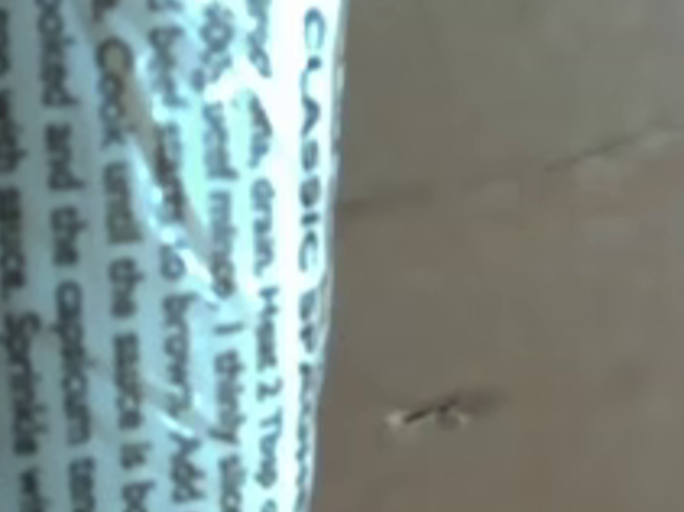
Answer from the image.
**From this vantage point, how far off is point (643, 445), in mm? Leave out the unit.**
227

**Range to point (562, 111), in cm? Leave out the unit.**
20.3

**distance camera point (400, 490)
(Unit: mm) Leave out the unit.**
222

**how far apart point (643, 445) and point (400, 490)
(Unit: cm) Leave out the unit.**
4.8

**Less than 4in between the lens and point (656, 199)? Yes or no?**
no

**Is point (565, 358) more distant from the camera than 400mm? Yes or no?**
no

